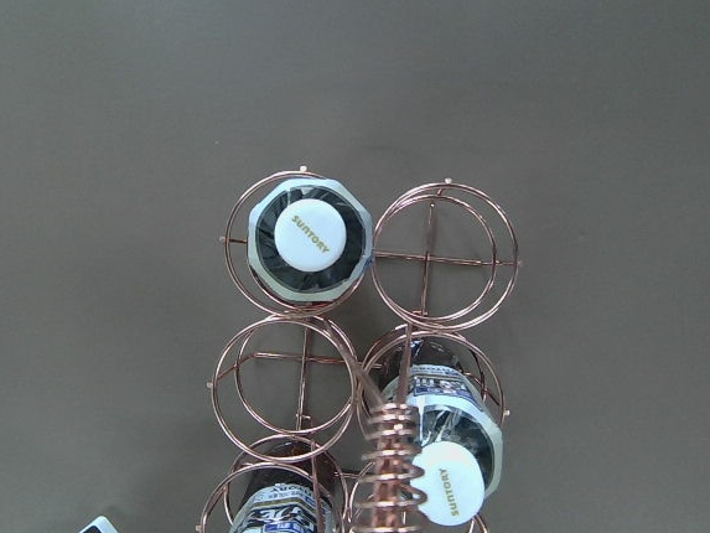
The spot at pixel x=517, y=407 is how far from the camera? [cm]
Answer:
44.2 centimeters
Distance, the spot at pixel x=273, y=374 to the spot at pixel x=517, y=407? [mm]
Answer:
188 millimeters
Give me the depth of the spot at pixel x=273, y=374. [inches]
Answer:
17.5 inches
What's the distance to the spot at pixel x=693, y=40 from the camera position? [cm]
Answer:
43.8 centimeters
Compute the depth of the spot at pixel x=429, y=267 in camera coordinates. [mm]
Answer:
443 millimeters
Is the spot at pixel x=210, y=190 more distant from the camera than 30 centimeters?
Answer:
yep
